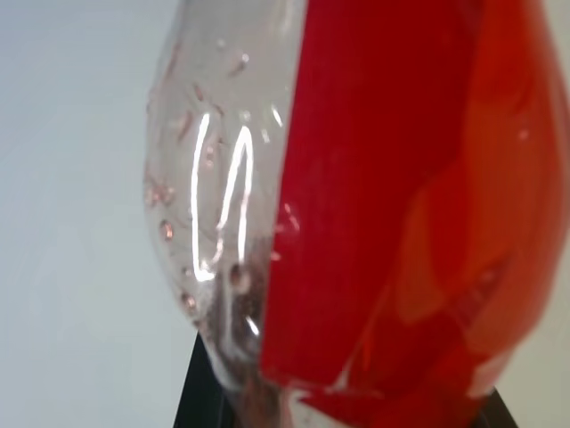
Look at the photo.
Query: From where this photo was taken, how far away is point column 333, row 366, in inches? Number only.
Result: 2.7
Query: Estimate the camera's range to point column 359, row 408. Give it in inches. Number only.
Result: 2.4
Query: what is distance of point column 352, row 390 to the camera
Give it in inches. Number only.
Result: 2.4
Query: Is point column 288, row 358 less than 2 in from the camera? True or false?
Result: False.
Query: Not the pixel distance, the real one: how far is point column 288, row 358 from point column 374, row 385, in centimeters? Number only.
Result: 1.7
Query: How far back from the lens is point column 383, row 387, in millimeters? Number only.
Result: 64
